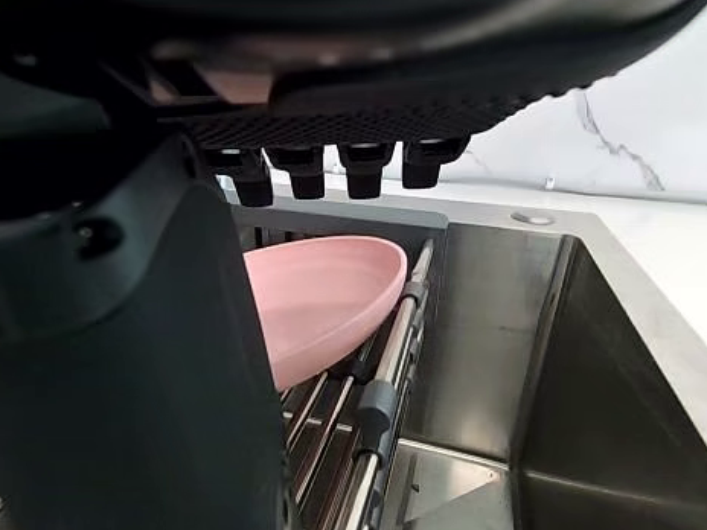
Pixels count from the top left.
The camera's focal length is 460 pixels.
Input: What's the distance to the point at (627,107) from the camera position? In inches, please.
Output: About 14.8 in from the camera.
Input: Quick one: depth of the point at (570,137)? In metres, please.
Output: 0.394 m.
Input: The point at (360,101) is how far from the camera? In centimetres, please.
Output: 6.3 cm or so.
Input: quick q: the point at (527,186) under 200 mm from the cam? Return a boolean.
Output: False
